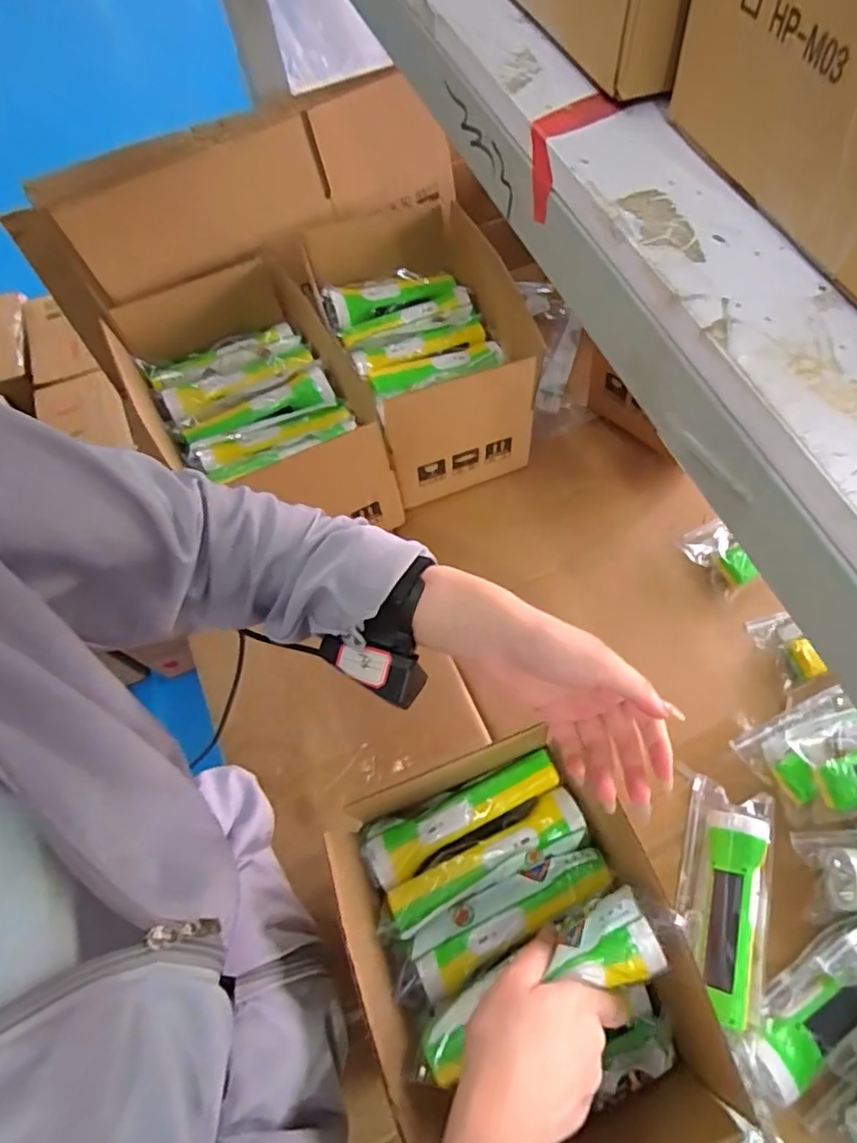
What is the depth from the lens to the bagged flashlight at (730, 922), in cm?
56.5
